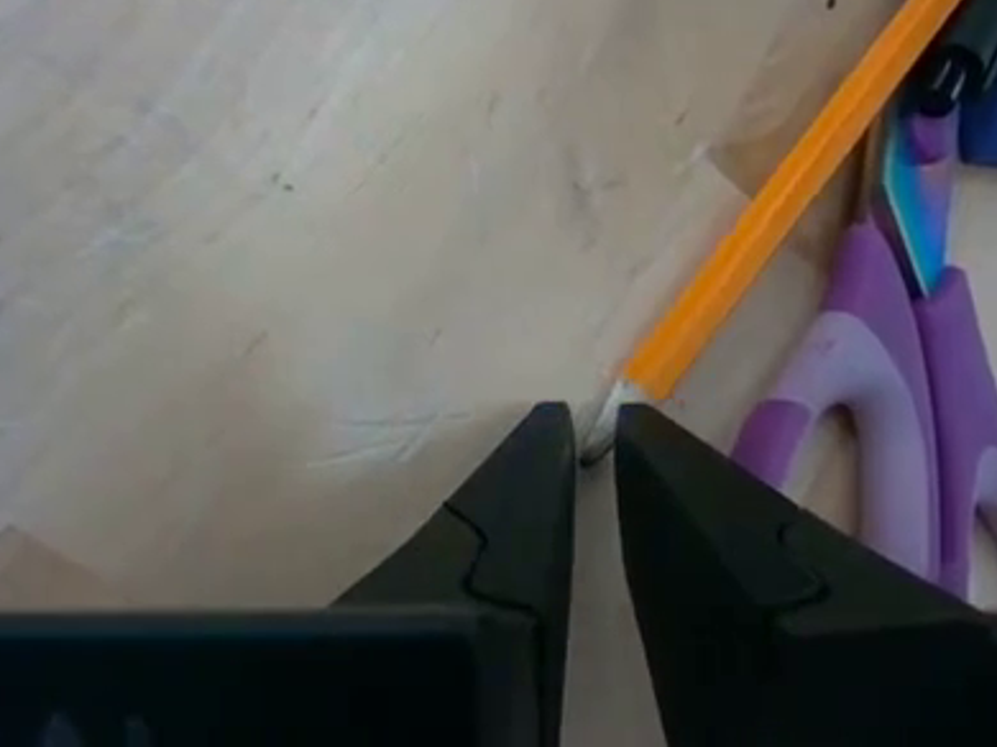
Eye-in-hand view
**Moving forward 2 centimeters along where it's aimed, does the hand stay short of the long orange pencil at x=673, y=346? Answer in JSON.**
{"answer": false}

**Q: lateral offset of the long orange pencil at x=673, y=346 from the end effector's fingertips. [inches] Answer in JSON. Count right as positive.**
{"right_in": 0.5}

